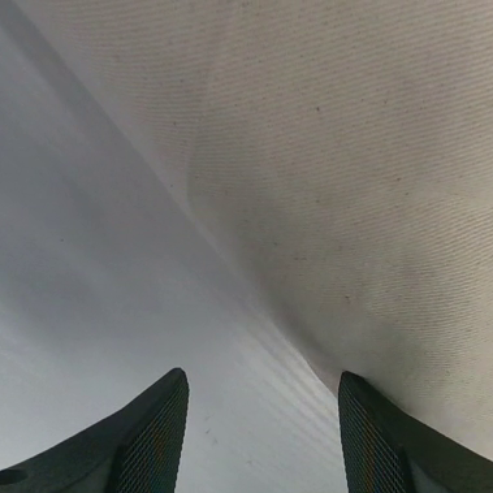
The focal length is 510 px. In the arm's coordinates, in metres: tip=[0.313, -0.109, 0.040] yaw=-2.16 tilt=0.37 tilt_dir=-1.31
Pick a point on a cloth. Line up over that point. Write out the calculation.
Cloth: pixel (435, 178)
Where the gripper would land: (241, 329)
Error right in the picture ≈ 0.030 m
Error up in the picture ≈ 0.066 m
Picture right, in the arm's axes = (cos(yaw), sin(yaw)) = (cos(-2.16), sin(-2.16)) = (-0.556, -0.831)
Picture up, in the arm's axes = (-sin(yaw), cos(yaw)) = (0.831, -0.556)
Move = error right * picture right + error up * picture up = 0.030 * (-0.556, -0.831) + 0.066 * (0.831, -0.556) = (0.038, -0.062) m
Target = tip + move = (0.313, -0.109) + (0.038, -0.062) = (0.351, -0.171) m
Distance to move = sqrt(0.038^2 + (-0.062)^2) = 0.073 m
Lined up already (within 0.02 m)? 0.073 >= 0.02, so no
